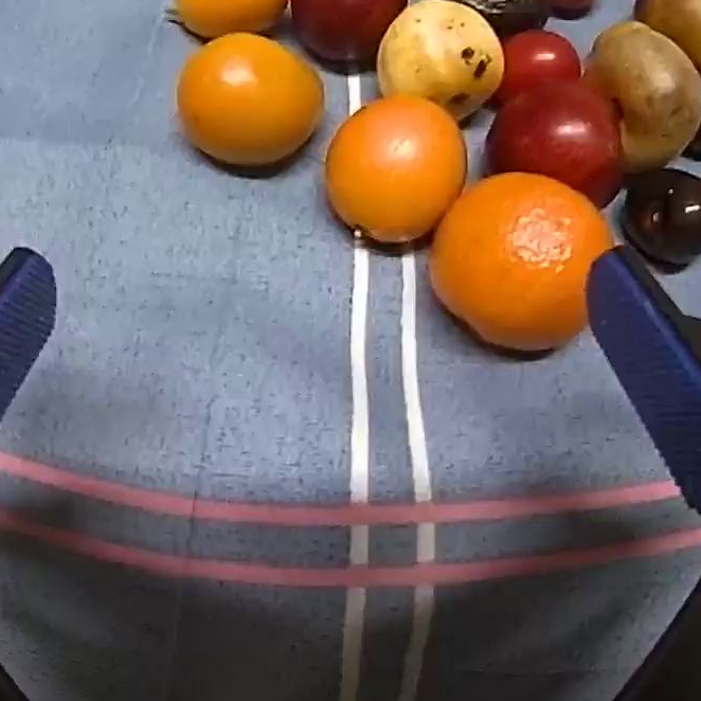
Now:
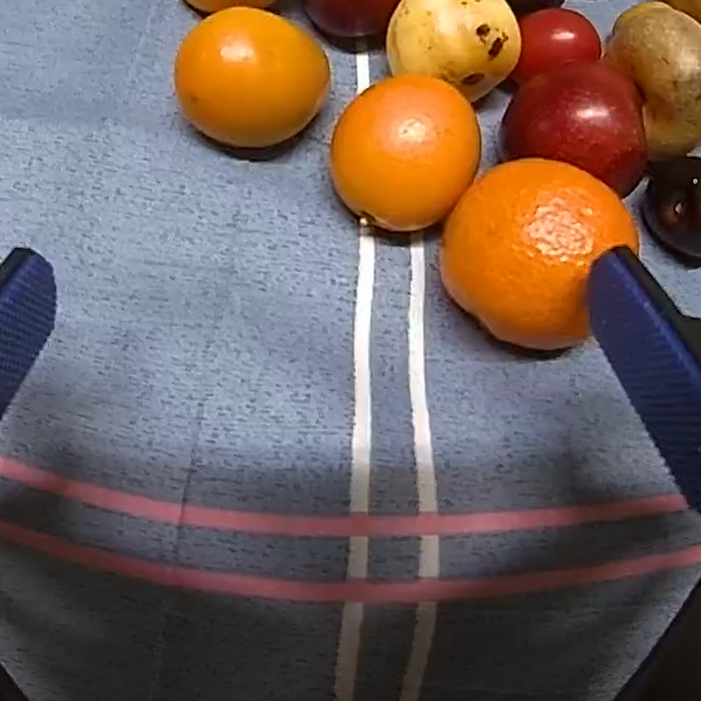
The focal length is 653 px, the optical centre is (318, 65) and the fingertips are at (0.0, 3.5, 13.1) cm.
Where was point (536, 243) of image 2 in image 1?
[518, 250]
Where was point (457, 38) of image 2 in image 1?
[444, 61]
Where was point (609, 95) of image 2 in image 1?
[587, 112]
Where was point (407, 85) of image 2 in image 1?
[396, 105]
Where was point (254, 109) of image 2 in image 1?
[253, 129]
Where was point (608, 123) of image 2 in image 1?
[586, 138]
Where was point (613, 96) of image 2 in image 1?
[591, 113]
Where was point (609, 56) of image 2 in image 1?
[588, 75]
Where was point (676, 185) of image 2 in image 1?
[652, 196]
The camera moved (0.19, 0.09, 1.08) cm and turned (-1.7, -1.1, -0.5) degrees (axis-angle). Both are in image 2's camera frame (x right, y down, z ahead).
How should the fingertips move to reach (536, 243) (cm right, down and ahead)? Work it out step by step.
Match in image 1: (518, 250)
Lens distortion: too large to triangulate
Depth ≈ 12.4 cm
Right of the camera ≈ 4.4 cm
Down from the camera ≈ 3.6 cm
Offset = (right, down, depth) - fingertips = (4.4, 3.6, 12.4) - (0.0, 3.5, 13.1) = (4.4, 0.1, -0.7) cm
Between the fingers? maybe
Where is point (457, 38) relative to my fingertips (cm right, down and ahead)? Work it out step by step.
Match in image 1: (444, 61)
Lens distortion: small
With the camera's turn undone = (444, 61) rotated by (1.7, 1.1, 0.5) degrees = (457, 43)
Parallax in y = 43 - 38 = 5 px, too small to triangulate
Depth ≈ 17.3 cm
Right of the camera = (x - centre x) × depth / focal length = (457 - 318) × 17.3 / 653 = 3.7 cm
Down from the camera = (y - centre y) × depth / focal length = (38 - 65) × 17.3 / 653 = -0.7 cm
Offset = (right, down, depth) - fingertips = (3.7, -0.7, 17.3) - (0.0, 3.5, 13.1) = (3.7, -4.2, 4.2) cm
Between the fingers? no
